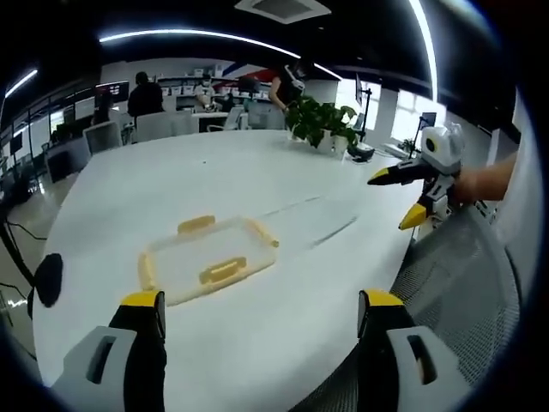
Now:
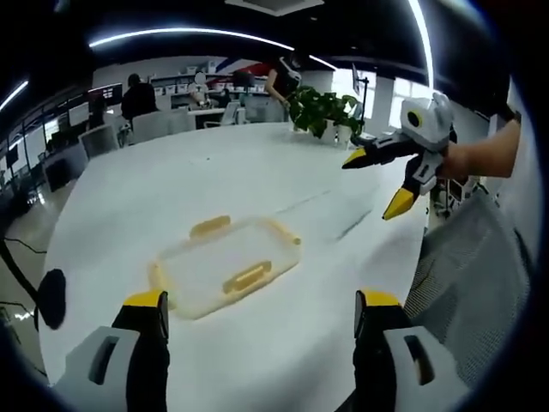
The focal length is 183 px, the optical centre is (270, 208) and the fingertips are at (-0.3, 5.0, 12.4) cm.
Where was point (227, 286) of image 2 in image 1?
[203, 277]
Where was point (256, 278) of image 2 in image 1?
[232, 273]
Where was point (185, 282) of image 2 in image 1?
[170, 272]
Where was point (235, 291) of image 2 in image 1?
[211, 282]
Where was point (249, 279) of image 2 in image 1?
[224, 272]
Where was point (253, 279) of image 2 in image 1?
[228, 273]
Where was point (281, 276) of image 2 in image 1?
[257, 274]
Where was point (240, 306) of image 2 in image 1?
[216, 297]
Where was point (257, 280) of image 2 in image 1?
[233, 274]
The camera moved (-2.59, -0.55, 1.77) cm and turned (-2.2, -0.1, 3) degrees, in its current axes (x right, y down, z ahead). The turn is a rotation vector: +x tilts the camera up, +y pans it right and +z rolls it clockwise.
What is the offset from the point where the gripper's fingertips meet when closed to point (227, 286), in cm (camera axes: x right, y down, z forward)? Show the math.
Same point in image 1: (203, 277)
Lens distortion: too large to triangulate
Estimated depth: about 16.8 cm
Right of the camera: about -4.3 cm
Down from the camera: about 7.8 cm
From the fingertips = (right, down, depth) - fingertips = (-4.3, 7.8, 16.8) - (-0.3, 5.0, 12.4) = (-4.0, 2.8, 4.4) cm
Between the fingers? no
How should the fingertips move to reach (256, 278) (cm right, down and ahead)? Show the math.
Same point in image 1: (232, 273)
Lens distortion: too large to triangulate
Estimated depth: about 18.7 cm
Right of the camera: about -1.5 cm
Down from the camera: about 7.6 cm
From the fingertips = (right, down, depth) - fingertips = (-1.5, 7.6, 18.7) - (-0.3, 5.0, 12.4) = (-1.2, 2.6, 6.3) cm
Between the fingers? no
